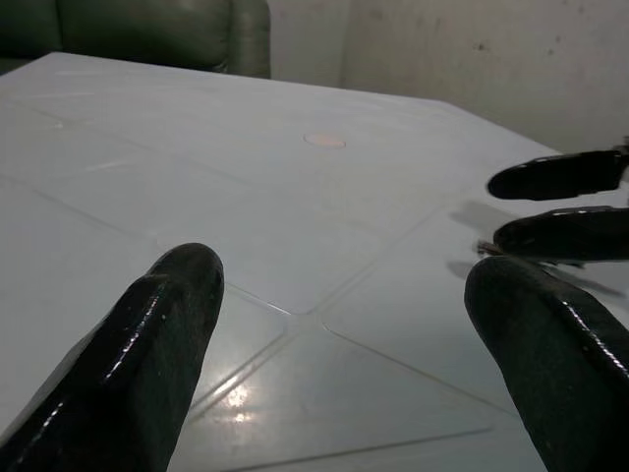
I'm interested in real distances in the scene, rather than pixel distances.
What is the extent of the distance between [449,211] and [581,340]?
292 millimetres

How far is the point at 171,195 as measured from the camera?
293mm

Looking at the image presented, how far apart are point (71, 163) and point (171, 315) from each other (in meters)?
0.31

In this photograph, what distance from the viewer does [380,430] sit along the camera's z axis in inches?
5.96

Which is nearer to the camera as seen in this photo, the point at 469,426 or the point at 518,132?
the point at 469,426

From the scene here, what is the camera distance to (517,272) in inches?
3.39

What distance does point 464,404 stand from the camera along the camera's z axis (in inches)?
6.59

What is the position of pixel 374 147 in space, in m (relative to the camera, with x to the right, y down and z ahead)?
(0.066, -0.108, 0.486)

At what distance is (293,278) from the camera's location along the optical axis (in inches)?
8.94

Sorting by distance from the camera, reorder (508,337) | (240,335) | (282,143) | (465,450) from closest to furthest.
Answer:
(508,337), (465,450), (240,335), (282,143)

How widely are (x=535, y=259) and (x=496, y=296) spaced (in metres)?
0.18

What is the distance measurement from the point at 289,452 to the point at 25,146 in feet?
1.12

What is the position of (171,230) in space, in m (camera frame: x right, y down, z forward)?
(-0.094, -0.004, 0.251)

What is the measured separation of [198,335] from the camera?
0.08 m

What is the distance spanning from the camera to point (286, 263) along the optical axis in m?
0.24

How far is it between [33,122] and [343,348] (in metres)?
0.39

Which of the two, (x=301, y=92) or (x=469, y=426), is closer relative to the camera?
(x=469, y=426)

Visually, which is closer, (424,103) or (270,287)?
(270,287)

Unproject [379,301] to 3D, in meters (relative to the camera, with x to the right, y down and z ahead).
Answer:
(0.033, 0.036, 0.222)

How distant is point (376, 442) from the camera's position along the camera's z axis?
5.78 inches

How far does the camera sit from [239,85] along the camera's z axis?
70.8 centimetres

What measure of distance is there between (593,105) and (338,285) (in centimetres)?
81.9

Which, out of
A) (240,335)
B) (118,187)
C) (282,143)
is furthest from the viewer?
(282,143)
